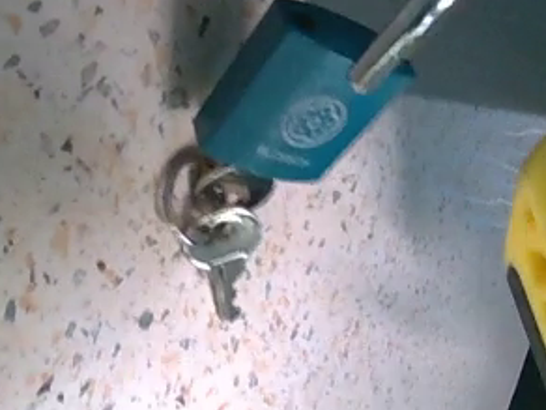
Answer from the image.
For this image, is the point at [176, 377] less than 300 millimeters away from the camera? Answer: Yes.
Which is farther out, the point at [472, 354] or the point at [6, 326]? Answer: point at [472, 354]
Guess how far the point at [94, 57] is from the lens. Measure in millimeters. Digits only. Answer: 97
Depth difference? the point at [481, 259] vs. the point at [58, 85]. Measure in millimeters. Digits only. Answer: 253
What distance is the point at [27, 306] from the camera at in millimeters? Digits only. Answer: 96
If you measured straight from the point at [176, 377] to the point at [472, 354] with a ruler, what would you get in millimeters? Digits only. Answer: 291
